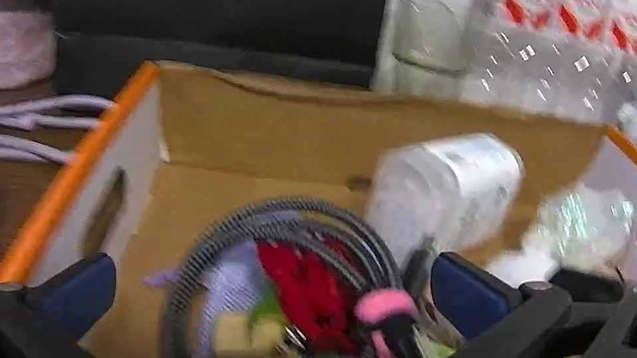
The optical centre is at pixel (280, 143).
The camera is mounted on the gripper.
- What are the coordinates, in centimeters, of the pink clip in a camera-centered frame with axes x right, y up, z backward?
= [3.5, -5.5, -15.0]
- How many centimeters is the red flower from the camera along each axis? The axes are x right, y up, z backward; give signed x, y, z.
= [1.2, -5.2, -16.3]
